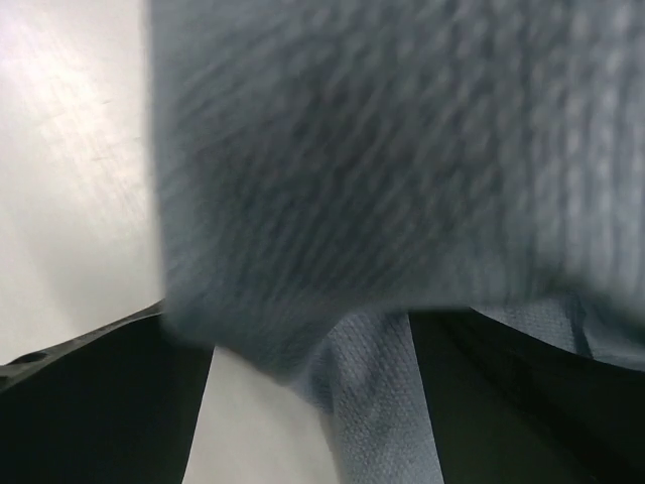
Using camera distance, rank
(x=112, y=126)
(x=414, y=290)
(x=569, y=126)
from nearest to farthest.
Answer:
(x=569, y=126) → (x=414, y=290) → (x=112, y=126)

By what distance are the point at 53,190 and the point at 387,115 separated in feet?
0.471

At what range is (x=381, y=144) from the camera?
0.086m

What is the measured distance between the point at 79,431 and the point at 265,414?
0.493 ft

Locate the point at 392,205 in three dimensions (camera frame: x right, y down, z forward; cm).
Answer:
(1.7, -0.8, 9.3)

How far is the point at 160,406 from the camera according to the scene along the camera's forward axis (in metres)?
0.096

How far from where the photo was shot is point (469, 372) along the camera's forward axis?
0.296 ft

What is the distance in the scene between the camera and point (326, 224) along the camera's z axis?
97 mm

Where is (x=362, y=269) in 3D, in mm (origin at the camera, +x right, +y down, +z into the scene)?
(11, 8, 104)

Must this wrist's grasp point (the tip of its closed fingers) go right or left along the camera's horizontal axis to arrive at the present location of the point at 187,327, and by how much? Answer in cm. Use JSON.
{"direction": "left", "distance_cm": 3.5}

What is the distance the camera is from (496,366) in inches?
3.03

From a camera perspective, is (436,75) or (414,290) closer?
(436,75)

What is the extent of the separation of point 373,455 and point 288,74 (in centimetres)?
16.0

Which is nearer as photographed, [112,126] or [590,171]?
[590,171]

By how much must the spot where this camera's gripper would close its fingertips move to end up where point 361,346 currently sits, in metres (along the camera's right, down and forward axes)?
(0.019, 0.025, 0.011)

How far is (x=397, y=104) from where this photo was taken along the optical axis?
82 millimetres

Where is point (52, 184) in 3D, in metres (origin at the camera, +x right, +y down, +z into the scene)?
(-0.108, -0.022, 0.158)

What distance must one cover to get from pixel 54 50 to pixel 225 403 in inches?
6.65

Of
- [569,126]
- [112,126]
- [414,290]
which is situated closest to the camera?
[569,126]

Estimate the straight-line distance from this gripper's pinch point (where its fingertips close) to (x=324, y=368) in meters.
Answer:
0.039

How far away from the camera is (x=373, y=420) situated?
0.166 m

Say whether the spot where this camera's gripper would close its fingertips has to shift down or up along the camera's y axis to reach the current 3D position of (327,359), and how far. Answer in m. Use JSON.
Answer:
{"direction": "down", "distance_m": 0.031}

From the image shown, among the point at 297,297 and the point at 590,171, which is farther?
the point at 297,297

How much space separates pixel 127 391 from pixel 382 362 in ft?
0.353

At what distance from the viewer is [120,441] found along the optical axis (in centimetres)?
7.6

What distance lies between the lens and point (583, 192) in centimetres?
8.3

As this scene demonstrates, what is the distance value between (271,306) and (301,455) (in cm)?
13.7
